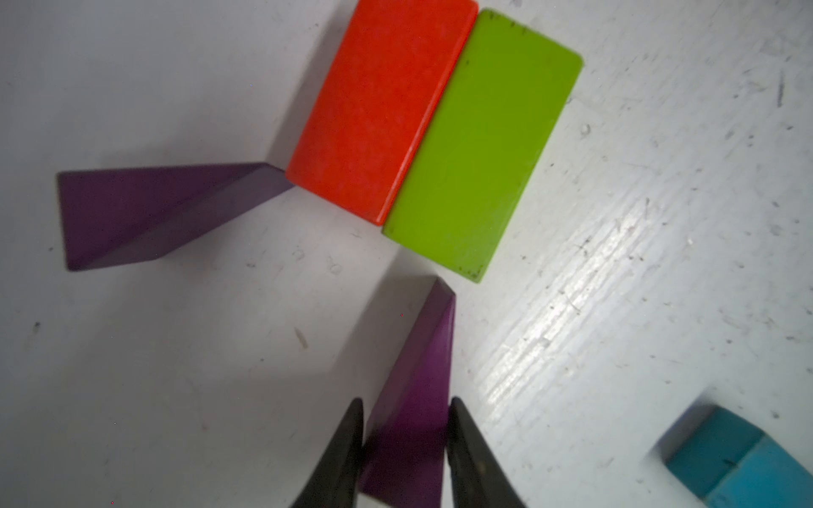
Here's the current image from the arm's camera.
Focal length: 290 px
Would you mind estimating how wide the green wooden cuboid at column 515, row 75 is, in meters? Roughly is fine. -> about 0.03 m
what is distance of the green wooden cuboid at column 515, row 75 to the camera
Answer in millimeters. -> about 73 mm
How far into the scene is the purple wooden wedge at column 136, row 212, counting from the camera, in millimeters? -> about 79 mm
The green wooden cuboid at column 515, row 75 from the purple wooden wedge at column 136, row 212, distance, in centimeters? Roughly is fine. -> about 11 cm
